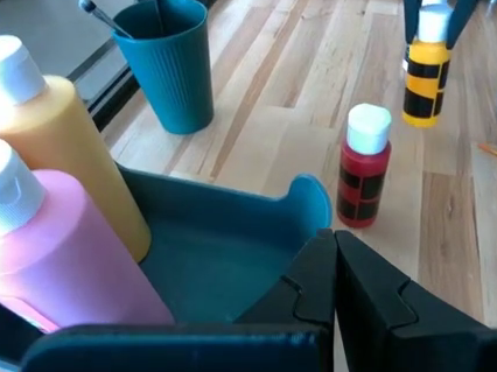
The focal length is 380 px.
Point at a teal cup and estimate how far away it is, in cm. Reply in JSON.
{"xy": [166, 57], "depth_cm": 30.6}
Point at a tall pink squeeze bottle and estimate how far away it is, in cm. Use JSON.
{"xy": [34, 248], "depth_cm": 13.2}
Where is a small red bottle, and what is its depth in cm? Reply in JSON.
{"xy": [365, 146], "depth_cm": 23.9}
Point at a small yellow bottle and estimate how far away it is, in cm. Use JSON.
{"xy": [426, 74], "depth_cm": 30.8}
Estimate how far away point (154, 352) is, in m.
0.035
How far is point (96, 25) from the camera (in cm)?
244.5
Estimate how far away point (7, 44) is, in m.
0.170
